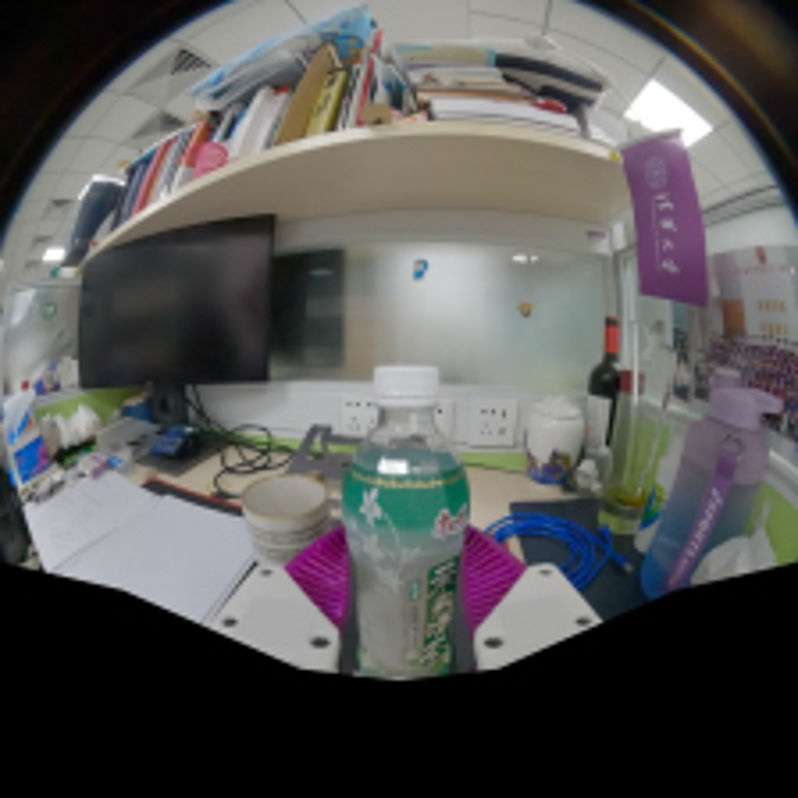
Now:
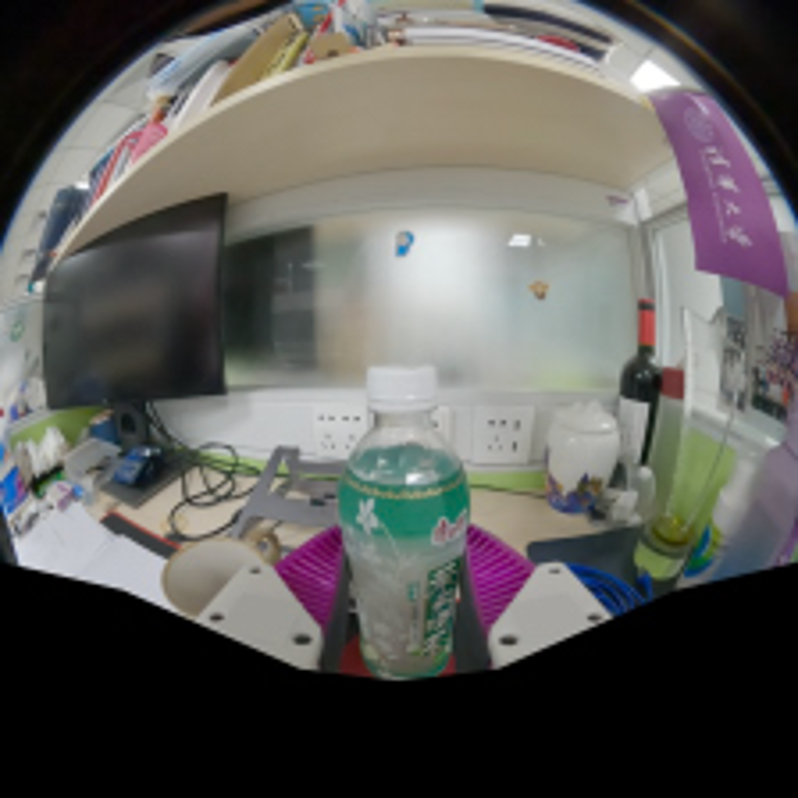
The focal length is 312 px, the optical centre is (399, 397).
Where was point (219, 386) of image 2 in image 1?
[264, 374]
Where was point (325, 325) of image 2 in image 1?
[354, 331]
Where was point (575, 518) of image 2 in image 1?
[550, 488]
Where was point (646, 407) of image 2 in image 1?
[609, 402]
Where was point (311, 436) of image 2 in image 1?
[340, 419]
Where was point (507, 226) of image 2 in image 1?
[502, 257]
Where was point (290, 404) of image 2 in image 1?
[322, 392]
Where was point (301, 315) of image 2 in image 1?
[332, 320]
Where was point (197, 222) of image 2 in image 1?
[249, 236]
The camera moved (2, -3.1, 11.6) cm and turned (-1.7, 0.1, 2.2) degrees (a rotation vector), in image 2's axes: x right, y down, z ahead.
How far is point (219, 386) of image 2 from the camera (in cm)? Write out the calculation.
Match in image 1: (264, 374)
Lens distortion: too large to triangulate
Depth ≈ 40.8 cm
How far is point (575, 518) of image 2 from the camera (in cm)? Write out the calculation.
Match in image 1: (550, 488)
Lens distortion: too large to triangulate
Depth ≈ 32.9 cm
